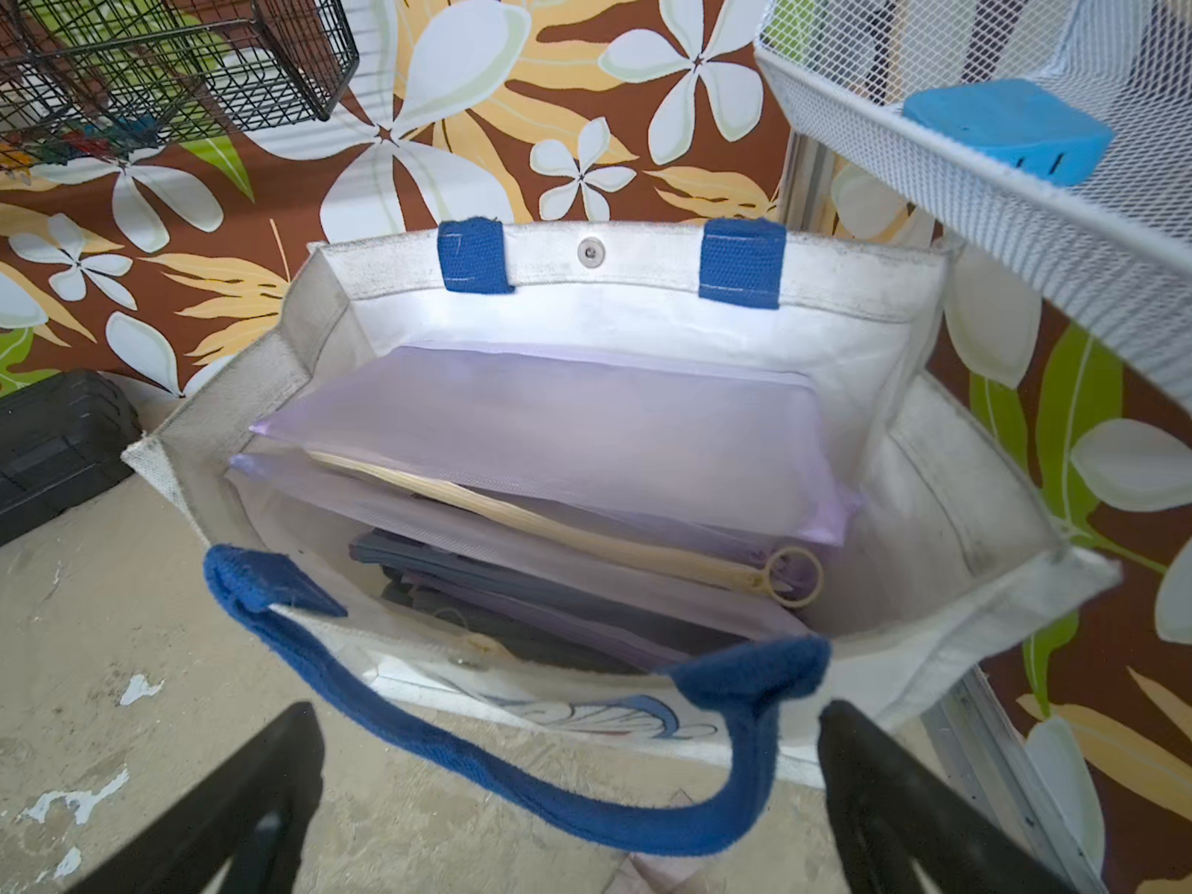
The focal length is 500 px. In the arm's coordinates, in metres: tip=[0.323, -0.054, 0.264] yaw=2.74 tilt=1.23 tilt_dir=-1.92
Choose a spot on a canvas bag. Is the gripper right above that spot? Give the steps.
Canvas bag: pixel (924, 467)
Going straight down, the gripper lands at: (626, 880)
Offset right in the picture ≈ 0.111 m
Offset up in the picture ≈ 0.081 m
Picture right, in the arm's axes = (cos(yaw), sin(yaw)) = (cos(2.74), sin(2.74)) = (-0.920, 0.391)
Picture up, in the arm's axes = (-sin(yaw), cos(yaw)) = (-0.391, -0.920)
Move = offset right × picture right + offset up × picture up = 0.111 × (-0.920, 0.391) + 0.081 × (-0.391, -0.920) = (-0.134, -0.031) m
Goal = tip + move = (0.323, -0.054) + (-0.134, -0.031) = (0.189, -0.085) m
Length of the move = √((-0.134)² + (-0.031)²) = 0.138 m
Lined up (within 0.02 m)? 0.138 ≥ 0.02, so no
